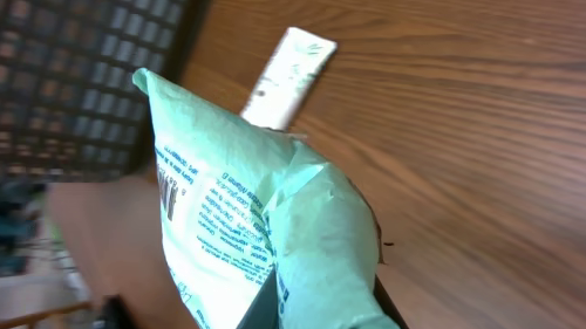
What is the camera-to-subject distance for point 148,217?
58.5 cm

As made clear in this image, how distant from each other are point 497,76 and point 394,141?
0.325ft

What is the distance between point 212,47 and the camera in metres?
0.553

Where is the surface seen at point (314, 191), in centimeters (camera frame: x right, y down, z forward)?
(0.6, 0.7, 9.3)

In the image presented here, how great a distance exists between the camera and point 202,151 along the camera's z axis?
0.109 meters

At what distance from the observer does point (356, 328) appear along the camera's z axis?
0.067m

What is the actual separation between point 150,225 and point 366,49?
40.2 cm

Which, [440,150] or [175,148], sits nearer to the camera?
[175,148]

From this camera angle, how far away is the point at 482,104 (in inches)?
11.36

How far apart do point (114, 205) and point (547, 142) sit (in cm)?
63.2

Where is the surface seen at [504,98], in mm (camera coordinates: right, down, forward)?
(163, -50, 278)

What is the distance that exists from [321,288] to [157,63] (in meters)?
0.538

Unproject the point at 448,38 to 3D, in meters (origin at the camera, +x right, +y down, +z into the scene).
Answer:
(0.135, -0.110, 0.316)

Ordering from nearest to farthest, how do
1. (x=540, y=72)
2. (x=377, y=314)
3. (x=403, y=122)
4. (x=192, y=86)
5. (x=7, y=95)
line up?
1. (x=377, y=314)
2. (x=540, y=72)
3. (x=403, y=122)
4. (x=7, y=95)
5. (x=192, y=86)

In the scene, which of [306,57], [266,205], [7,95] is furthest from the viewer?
[7,95]

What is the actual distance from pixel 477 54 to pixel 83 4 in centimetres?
43.5

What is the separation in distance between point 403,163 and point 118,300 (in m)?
0.487

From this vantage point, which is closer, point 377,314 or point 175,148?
point 377,314

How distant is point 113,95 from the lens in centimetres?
51.9

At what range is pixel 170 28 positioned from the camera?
54.1 centimetres

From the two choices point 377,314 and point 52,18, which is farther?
point 52,18

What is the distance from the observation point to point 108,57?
0.495 metres

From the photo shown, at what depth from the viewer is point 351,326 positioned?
0.217ft
